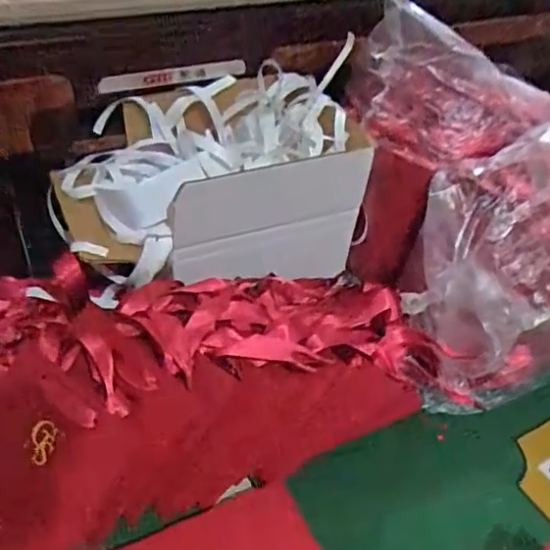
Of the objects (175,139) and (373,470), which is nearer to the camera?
(373,470)

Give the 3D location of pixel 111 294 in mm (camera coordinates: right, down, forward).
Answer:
(-160, 20, 559)

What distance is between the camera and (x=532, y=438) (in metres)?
0.527

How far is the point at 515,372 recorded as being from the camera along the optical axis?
53.2cm

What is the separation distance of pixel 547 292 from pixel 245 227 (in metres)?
0.249

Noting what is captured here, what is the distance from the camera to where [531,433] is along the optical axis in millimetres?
529

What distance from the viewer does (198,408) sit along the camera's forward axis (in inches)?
17.54

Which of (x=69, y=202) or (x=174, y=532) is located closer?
(x=174, y=532)

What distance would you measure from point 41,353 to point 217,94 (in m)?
0.303

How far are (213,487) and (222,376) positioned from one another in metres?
0.089

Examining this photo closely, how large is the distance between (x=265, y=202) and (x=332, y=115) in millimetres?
115

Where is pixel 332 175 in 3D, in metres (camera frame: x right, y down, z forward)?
(0.048, -0.083, 0.508)

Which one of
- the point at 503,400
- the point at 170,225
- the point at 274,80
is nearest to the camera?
the point at 170,225

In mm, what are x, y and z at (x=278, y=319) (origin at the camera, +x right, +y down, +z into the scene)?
(3, 38, 488)

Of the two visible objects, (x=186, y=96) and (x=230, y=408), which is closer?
(x=230, y=408)

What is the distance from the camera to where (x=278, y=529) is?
41.6cm

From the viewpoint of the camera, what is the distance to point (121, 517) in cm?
42.8

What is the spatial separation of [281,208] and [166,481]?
0.250 metres

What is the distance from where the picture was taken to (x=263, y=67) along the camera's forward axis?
1.935ft

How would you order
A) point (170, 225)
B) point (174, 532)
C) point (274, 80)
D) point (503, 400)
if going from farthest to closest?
1. point (274, 80)
2. point (503, 400)
3. point (170, 225)
4. point (174, 532)

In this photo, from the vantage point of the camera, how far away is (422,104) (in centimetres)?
56.9

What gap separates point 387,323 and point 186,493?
0.816 feet

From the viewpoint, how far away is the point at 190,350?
0.443m
